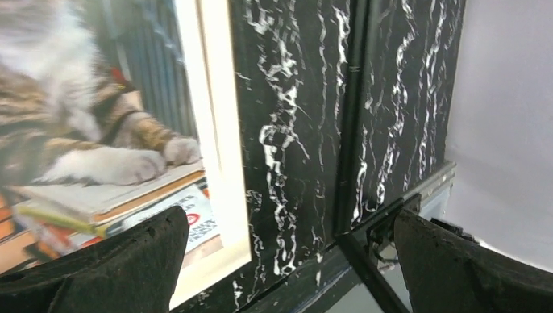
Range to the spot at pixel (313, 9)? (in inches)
It's roughly 15.2 in from the lens.
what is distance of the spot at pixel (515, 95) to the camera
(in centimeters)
70.1 cm.
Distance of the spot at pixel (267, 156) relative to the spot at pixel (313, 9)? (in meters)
They're about 0.170 m apart.
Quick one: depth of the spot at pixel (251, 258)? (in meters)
It's roughly 0.410 m from the lens.
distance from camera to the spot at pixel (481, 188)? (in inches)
The depth is 31.8 in.
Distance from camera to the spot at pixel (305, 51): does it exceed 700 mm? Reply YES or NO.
NO
